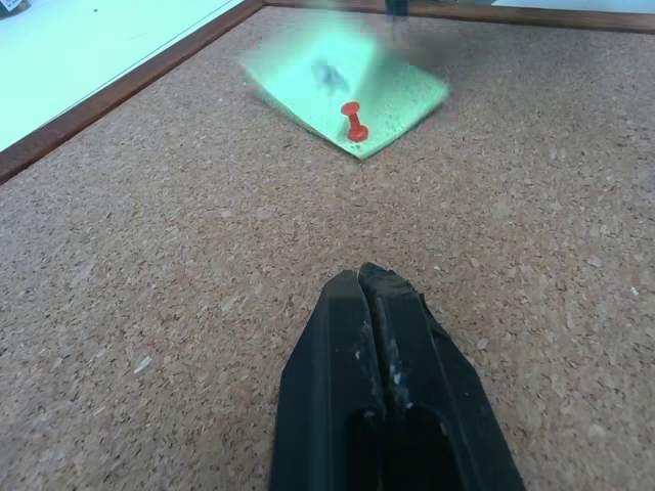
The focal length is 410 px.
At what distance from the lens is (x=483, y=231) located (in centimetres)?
11.7

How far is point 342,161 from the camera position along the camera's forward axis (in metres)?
0.145

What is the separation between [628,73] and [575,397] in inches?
6.01

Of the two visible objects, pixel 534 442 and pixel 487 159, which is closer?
pixel 534 442

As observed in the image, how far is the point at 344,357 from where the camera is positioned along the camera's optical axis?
0.064 meters

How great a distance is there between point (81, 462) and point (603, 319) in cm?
12.2

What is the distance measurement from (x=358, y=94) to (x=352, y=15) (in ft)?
0.320

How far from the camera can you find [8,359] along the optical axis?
0.103m

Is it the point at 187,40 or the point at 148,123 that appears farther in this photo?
the point at 187,40

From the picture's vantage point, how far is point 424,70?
0.185 m

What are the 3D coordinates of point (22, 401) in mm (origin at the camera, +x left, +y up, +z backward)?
(73, -37, -95)

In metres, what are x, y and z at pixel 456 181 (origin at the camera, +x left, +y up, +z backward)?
(-0.043, 0.022, -0.132)

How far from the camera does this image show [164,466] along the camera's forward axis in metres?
0.083

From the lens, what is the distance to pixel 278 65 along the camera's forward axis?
0.659ft

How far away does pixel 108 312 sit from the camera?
0.110 metres

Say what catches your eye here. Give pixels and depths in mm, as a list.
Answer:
- red pushpin (355, 122): 154 mm

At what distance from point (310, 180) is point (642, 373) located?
10.5 cm

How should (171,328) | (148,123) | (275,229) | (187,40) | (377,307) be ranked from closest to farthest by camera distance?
(377,307)
(171,328)
(275,229)
(148,123)
(187,40)
